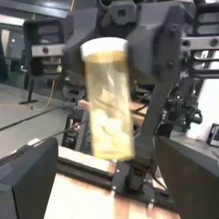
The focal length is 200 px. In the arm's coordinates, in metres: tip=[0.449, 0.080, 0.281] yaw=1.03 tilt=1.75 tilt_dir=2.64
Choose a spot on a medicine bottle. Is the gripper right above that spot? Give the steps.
Medicine bottle: pixel (108, 98)
Spot straight below the gripper: (106, 145)
Error right in the image ≈ -0.006 m
Error up in the image ≈ -0.002 m
Image right, in the arm's axes = (cos(yaw), sin(yaw)) = (cos(1.03), sin(1.03)) = (0.515, 0.857)
Image up, in the arm's axes = (-sin(yaw), cos(yaw)) = (-0.857, 0.515)
Move = error right × image right + error up × image up = -0.006 × (0.515, 0.857) + (-0.002) × (-0.857, 0.515) = (-0.001, -0.006) m
Goal = tip + move = (0.449, 0.080) + (-0.001, -0.006) = (0.448, 0.074) m
Distance to move = √((-0.001)² + (-0.006)²) = 0.006 m
Lined up (within 0.02 m)? 0.006 < 0.02, so yes
